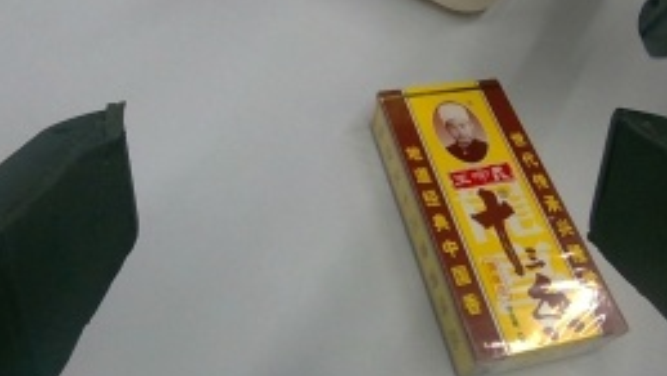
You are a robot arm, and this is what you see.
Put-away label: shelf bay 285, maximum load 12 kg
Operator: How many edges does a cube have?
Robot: Twelve edges
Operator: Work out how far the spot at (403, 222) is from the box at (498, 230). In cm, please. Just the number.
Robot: 4
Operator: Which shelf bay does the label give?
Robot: The label gives shelf bay 285.
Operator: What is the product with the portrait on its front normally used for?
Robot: It is a spice mix used for seasoning food.
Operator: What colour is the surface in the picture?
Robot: The surface is a pale greyish white.
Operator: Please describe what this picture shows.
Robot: A brown and yellow box with Chinese writing and a man's portrait lies on a pale surface, with dark gripper fingers at the left and right edges.
